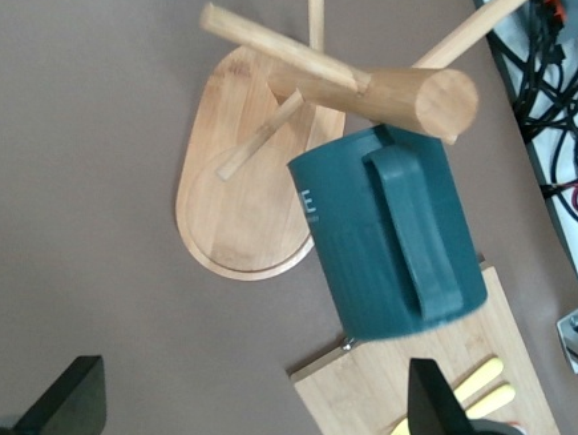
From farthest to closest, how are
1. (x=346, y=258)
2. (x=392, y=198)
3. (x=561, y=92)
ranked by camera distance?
(x=561, y=92) > (x=346, y=258) > (x=392, y=198)

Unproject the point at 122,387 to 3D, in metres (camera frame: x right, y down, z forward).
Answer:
(-0.159, 0.162, 0.498)

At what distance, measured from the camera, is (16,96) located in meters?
0.406

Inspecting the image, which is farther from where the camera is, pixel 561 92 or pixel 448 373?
pixel 448 373

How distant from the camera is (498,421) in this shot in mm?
591

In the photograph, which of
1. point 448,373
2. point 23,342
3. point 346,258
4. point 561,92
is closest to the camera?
point 346,258

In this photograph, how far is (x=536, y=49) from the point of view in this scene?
48.5cm

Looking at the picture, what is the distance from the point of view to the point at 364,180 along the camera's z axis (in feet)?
0.727

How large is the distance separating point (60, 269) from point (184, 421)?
0.197 meters

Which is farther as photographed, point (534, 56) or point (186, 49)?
point (534, 56)

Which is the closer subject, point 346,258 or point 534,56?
point 346,258

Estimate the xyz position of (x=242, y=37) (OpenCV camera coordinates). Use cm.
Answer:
(-1.8, -6.9, 19.6)

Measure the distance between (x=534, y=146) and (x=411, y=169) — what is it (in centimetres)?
38.6

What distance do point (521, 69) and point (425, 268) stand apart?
14.59 inches

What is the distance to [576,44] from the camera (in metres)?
0.504

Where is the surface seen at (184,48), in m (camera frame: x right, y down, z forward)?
(-0.088, -0.141, 0.425)

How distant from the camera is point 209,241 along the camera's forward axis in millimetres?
469

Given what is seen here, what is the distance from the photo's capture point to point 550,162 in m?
0.539

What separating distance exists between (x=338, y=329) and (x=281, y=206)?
14.9 cm

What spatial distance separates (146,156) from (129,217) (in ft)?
0.186

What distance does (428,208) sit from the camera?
0.692 ft

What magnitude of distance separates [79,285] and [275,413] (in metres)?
0.239

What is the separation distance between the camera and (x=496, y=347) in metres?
0.564
